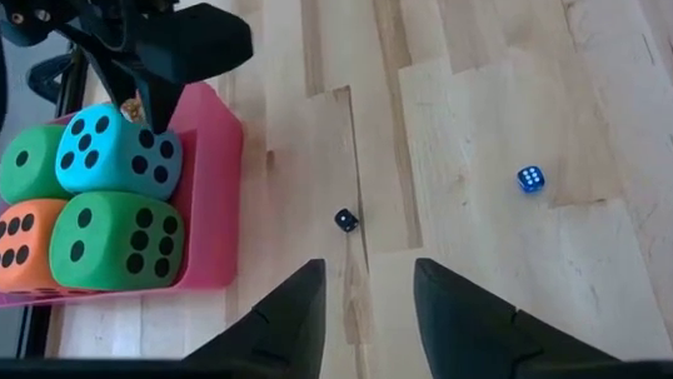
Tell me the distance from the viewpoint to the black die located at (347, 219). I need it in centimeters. ~31.4 cm
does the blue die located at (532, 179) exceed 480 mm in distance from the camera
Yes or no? no
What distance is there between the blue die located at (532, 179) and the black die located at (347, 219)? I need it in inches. ~5.2 in
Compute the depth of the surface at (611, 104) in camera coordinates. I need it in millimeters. ~278 mm
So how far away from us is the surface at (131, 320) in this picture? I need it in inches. ~15.0 in
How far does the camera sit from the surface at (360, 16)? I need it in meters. ~0.386 m
